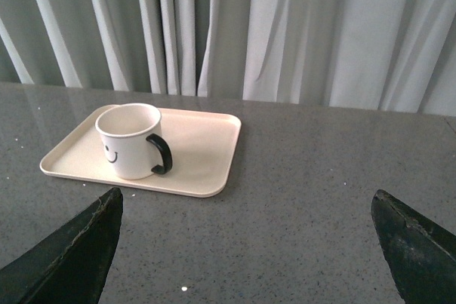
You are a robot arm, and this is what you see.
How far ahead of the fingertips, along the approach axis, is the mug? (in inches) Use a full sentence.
The along-axis distance from the fingertips to the mug works out to 11.1 in.

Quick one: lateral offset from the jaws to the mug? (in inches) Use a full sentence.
Centering the tool tip on the mug calls for a sideways translation of 5.2 in to the left.

